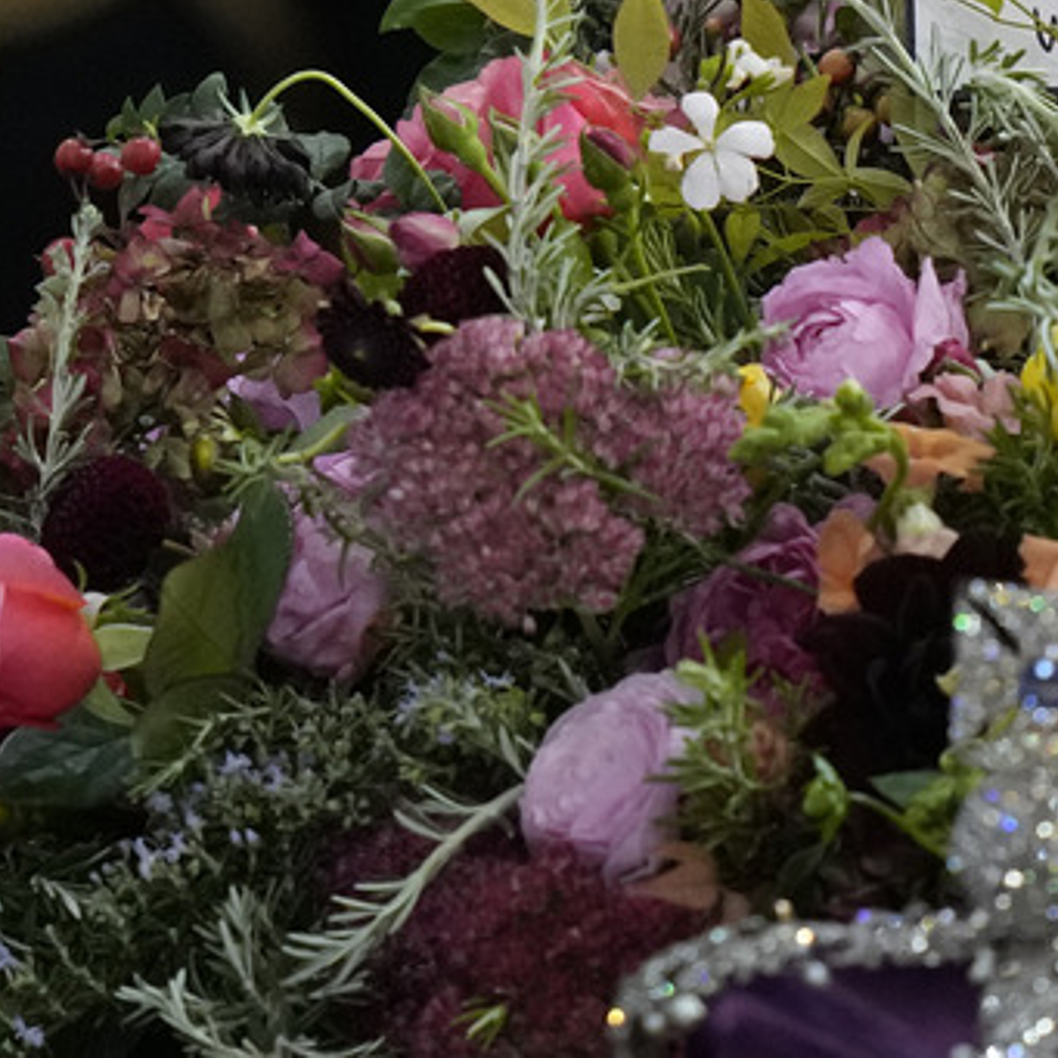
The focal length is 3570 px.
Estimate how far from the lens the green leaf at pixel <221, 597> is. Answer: ~100.1 centimeters.
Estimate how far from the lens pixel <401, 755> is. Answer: ~97.8 centimeters.
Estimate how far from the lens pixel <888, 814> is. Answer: ~88.6 centimeters.
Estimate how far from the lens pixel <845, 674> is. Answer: ~91.5 centimeters.
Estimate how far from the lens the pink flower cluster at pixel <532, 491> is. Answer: ~93.7 centimeters.
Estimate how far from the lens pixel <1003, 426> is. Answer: ~99.6 centimeters.
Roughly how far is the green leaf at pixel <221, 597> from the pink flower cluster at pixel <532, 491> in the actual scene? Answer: ~11.9 centimeters.
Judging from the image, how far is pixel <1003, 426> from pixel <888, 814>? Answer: ~14.8 centimeters.
